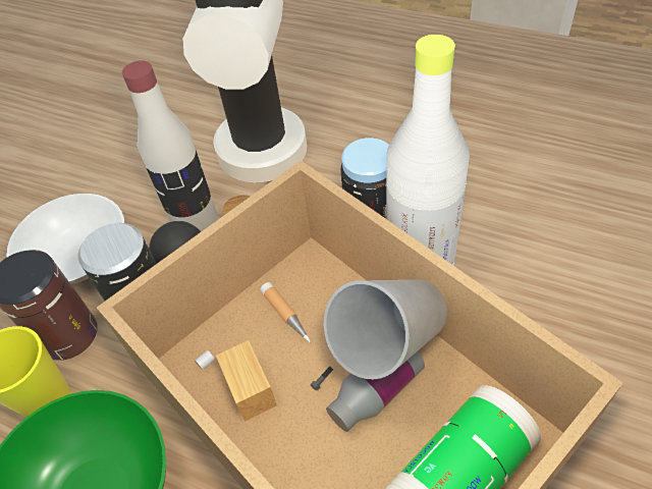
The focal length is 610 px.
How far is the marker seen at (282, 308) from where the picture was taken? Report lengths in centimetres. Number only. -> 67.3
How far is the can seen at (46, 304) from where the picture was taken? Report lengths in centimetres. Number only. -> 60.1
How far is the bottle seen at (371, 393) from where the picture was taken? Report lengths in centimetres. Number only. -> 57.3
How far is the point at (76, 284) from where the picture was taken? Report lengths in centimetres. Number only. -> 73.9
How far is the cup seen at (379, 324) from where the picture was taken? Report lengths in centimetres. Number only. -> 59.3
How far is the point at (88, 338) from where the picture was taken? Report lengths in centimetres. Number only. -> 67.4
